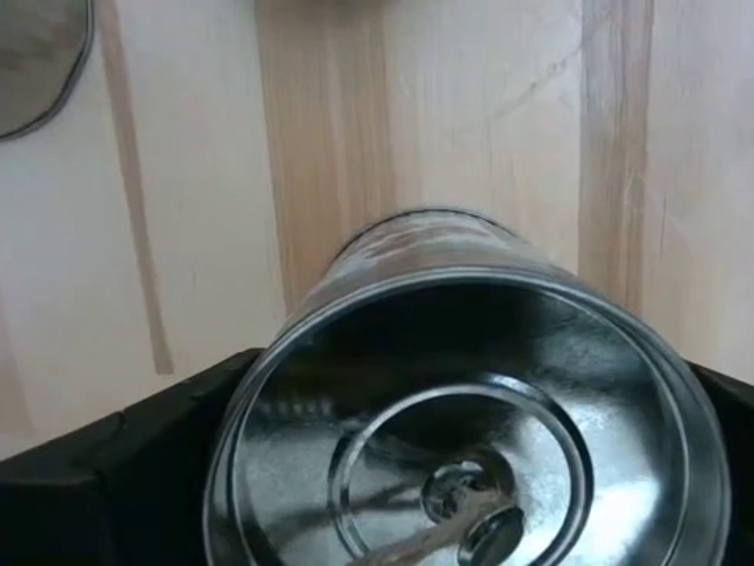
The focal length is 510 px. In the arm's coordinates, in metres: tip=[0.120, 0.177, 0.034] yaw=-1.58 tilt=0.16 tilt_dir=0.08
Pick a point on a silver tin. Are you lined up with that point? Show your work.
Silver tin: at (470, 425)
Spot straight below the gripper: (461, 371)
Offset right in the image: about -0.001 m
Offset up in the image: about 0.004 m
Image right, in the arm's axes = (cos(yaw), sin(yaw)) = (cos(-1.58), sin(-1.58)) = (-0.009, -1.000)
Image up, in the arm's axes = (-sin(yaw), cos(yaw)) = (1.000, -0.009)
Move = offset right * image right + offset up * image up = -0.001 * (-0.009, -1.000) + 0.004 * (1.000, -0.009) = (0.004, 0.001) m
Target = tip + move = (0.120, 0.177) + (0.004, 0.001) = (0.124, 0.178) m
Distance to move = sqrt(0.004^2 + 0.001^2) = 0.004 m
Lined up (within 0.02 m)? 0.004 < 0.02, so yes
